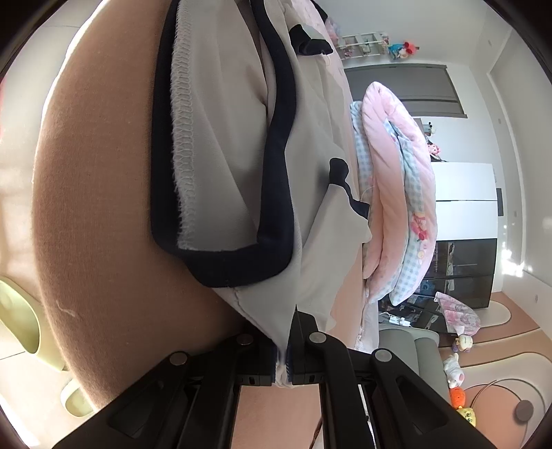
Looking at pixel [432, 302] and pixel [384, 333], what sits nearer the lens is pixel [384, 333].
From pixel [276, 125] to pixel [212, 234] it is 69 millimeters.
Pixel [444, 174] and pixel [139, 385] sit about 2722 millimeters from each other.
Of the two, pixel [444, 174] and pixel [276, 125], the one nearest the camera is pixel [276, 125].
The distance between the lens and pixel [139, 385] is 42 millimeters.
